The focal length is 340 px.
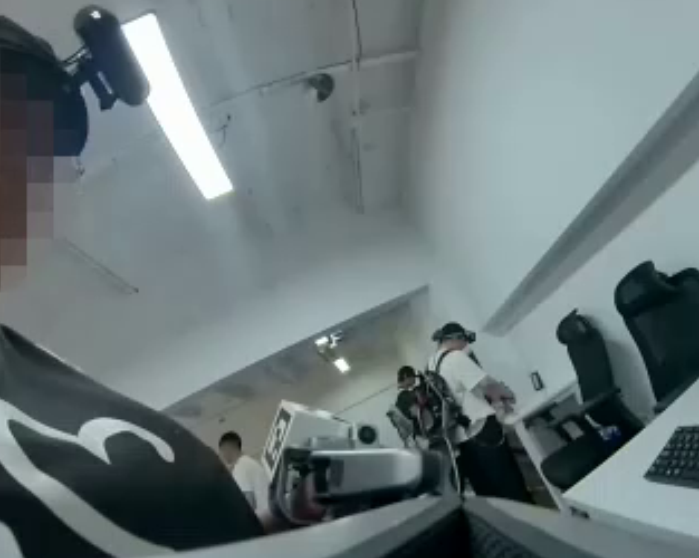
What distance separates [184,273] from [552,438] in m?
3.716

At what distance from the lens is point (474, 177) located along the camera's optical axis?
6.859 ft

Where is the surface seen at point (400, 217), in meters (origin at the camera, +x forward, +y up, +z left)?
(3.740, 0.677, -0.534)

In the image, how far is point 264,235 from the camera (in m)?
3.727

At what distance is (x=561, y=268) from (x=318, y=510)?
1908 millimetres

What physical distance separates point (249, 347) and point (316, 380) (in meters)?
1.632

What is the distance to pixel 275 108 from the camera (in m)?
2.424

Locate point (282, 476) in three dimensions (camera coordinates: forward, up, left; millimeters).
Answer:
(263, -158, 64)

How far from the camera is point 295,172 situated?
10.108 ft

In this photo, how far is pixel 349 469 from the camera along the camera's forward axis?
23.1 centimetres

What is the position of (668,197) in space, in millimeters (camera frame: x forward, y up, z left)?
(880, 368, -1123)

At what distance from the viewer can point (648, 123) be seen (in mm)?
785

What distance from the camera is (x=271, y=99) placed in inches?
92.17

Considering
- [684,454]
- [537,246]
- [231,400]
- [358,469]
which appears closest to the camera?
[358,469]

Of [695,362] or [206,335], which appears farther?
[206,335]

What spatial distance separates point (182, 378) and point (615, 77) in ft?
12.784

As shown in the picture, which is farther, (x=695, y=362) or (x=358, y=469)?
(x=695, y=362)

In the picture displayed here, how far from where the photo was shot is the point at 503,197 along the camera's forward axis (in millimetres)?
1837

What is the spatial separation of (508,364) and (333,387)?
2.613 meters

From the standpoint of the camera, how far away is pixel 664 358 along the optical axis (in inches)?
35.74

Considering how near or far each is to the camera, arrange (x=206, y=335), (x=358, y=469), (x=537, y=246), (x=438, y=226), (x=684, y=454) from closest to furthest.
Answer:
(x=358, y=469) → (x=684, y=454) → (x=537, y=246) → (x=438, y=226) → (x=206, y=335)

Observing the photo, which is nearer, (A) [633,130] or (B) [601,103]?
(A) [633,130]

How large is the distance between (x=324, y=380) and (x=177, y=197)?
295.9cm
